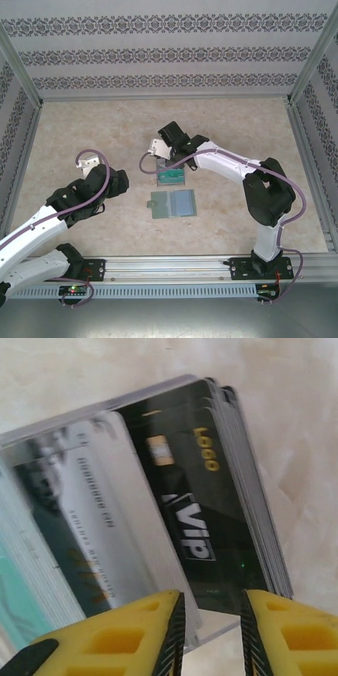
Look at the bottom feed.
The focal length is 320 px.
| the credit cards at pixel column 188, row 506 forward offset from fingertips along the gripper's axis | 3.6 cm |
